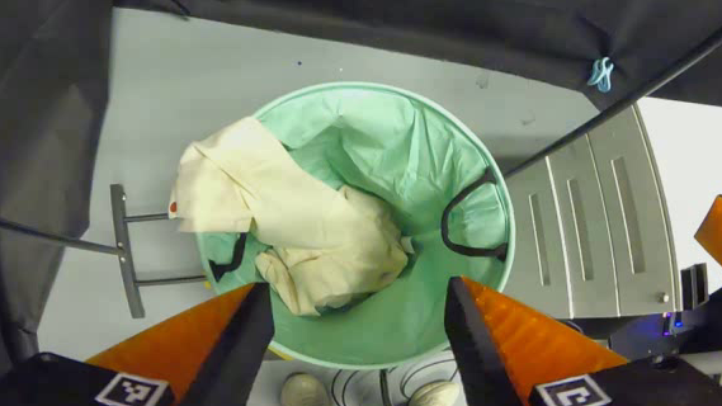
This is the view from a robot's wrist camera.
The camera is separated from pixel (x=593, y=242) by 61.6 centimeters.
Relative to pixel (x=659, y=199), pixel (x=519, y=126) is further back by 63.0 centimeters.
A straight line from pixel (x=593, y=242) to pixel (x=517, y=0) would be 64.3 centimeters long.
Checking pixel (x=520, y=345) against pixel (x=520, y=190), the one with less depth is pixel (x=520, y=345).
